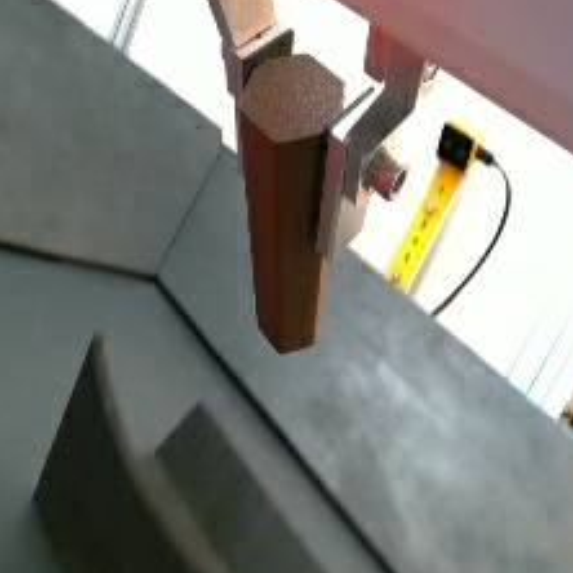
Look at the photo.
estimated depth of the spot at (158, 238) (inches) = 19
farther from camera (the spot at (1, 507) vs the spot at (153, 236)) = spot at (153, 236)
the spot at (553, 530) or the spot at (212, 117) farther away = spot at (212, 117)
camera-to-spot at (349, 458) distance (inches) = 15
the spot at (11, 132) camera range (inches) = 14
